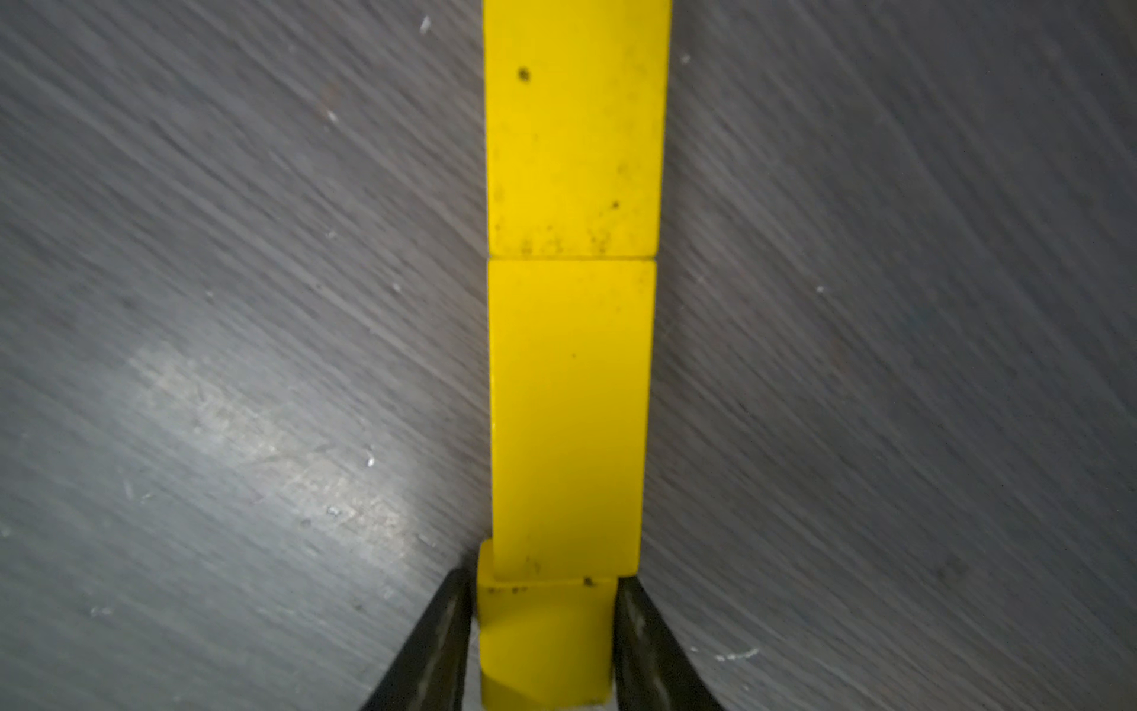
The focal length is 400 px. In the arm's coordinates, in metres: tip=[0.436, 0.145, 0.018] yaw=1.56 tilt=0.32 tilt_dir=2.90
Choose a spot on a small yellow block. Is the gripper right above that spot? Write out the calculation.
Small yellow block: pixel (543, 645)
Where the gripper would land: (553, 585)
Gap right in the image ~ -0.003 m
Gap up in the image ~ -0.003 m
Image right, in the arm's axes = (cos(yaw), sin(yaw)) = (cos(1.56), sin(1.56)) = (0.011, 1.000)
Image up, in the arm's axes = (-sin(yaw), cos(yaw)) = (-1.000, 0.011)
Move = gap right * image right + gap up * image up = -0.003 * (0.011, 1.000) + (-0.003) * (-1.000, 0.011) = (0.003, -0.003) m
Goal = tip + move = (0.436, 0.145) + (0.003, -0.003) = (0.439, 0.142) m
Distance to move = sqrt(0.003**2 + (-0.003)**2) = 0.004 m
Lined up (within 0.02 m)? 0.004 < 0.02, so yes
